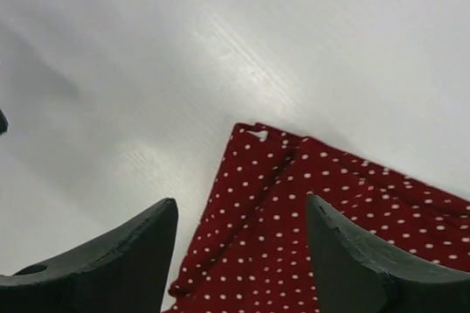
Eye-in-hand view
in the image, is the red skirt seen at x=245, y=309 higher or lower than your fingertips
Lower.
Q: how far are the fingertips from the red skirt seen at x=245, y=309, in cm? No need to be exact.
17 cm.
